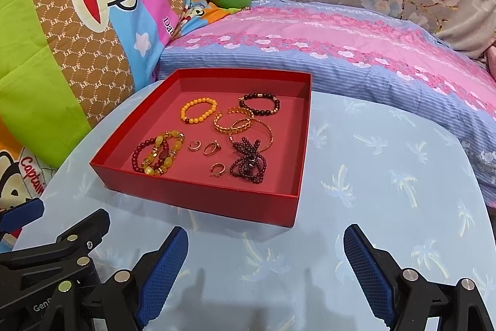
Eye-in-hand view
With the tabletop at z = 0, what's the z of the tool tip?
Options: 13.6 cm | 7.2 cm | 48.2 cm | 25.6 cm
7.2 cm

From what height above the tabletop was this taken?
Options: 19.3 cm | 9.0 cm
19.3 cm

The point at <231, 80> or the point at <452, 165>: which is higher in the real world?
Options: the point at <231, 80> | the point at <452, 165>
the point at <231, 80>

